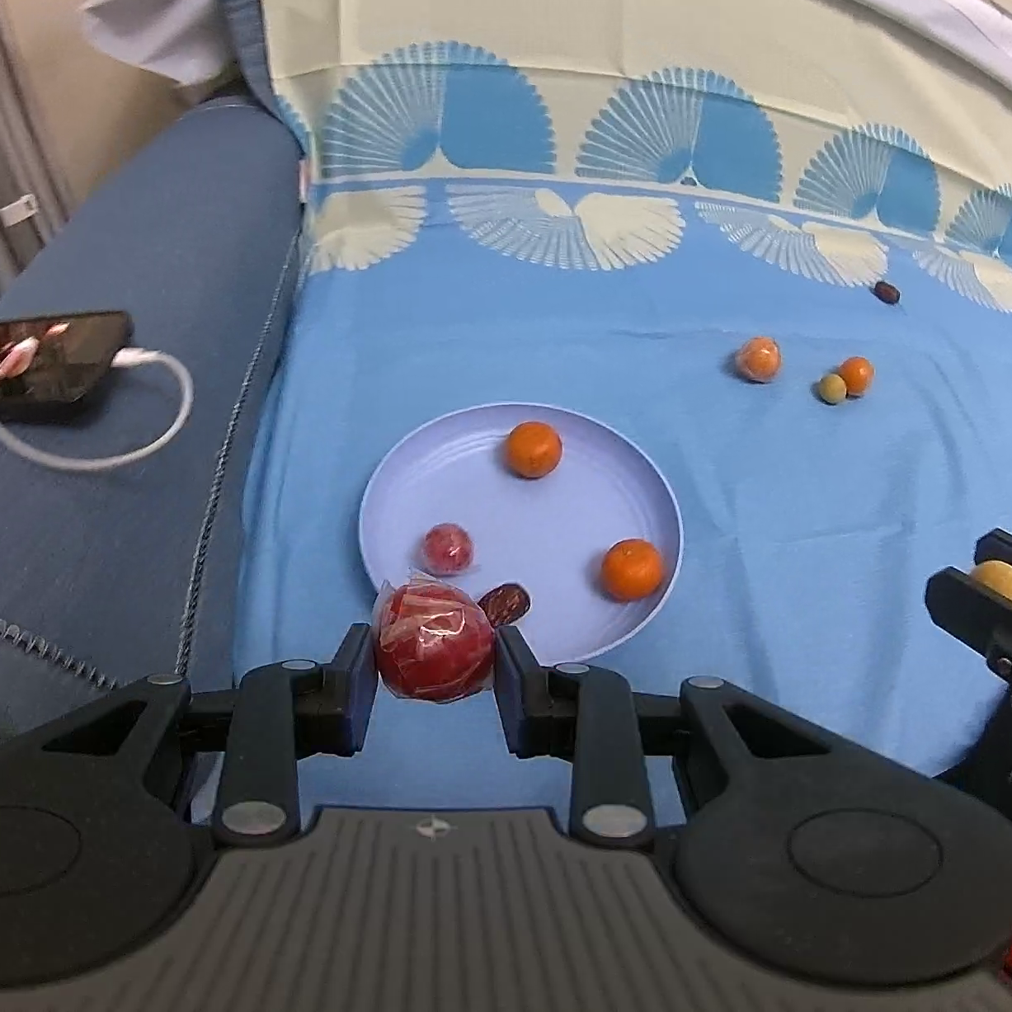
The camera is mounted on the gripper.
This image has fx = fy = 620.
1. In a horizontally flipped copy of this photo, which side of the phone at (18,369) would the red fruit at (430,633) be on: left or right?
left
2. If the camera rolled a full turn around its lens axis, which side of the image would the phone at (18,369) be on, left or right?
left
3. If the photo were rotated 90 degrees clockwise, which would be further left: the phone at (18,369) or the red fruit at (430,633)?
the red fruit
